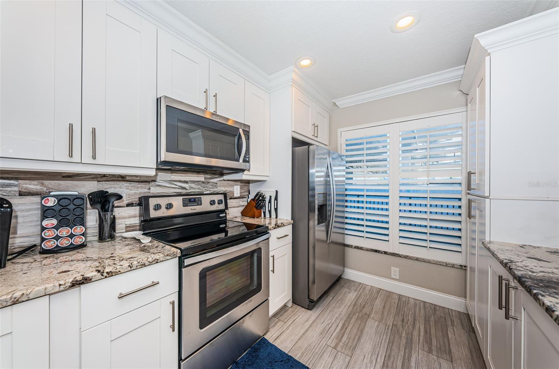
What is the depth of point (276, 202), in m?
2.408
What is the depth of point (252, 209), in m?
2.387
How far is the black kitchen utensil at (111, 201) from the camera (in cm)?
134.1
